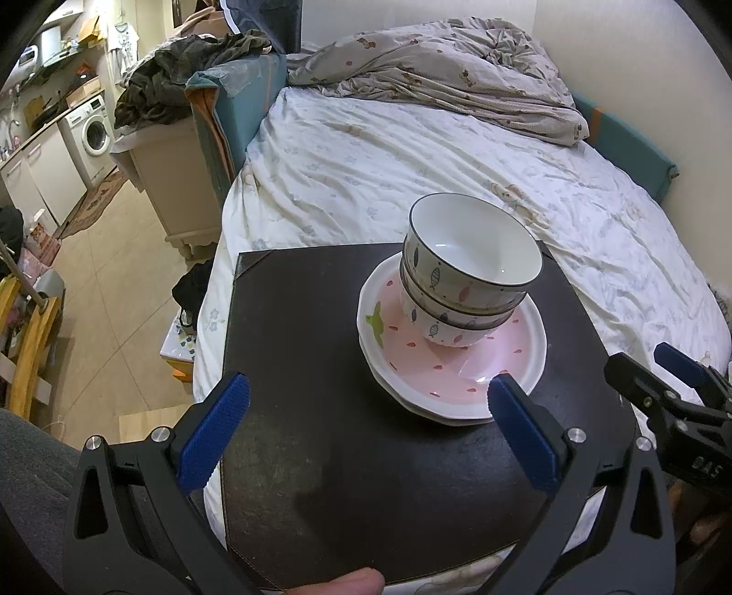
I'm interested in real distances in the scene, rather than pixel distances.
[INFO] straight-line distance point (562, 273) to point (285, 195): 46.8cm.
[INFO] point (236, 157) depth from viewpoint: 45.6cm.
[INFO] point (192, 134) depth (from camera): 52.7cm.
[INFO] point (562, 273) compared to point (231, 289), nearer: Point (231, 289).
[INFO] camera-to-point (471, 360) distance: 25.9cm.
